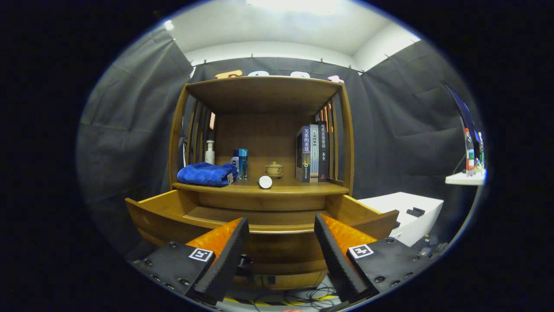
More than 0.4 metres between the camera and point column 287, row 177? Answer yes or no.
yes
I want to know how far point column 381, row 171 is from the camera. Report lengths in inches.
46.3 inches
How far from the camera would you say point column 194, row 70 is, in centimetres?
110.9 centimetres
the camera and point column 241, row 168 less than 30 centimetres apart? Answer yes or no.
no
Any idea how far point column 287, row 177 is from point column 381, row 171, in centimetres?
110.5 centimetres
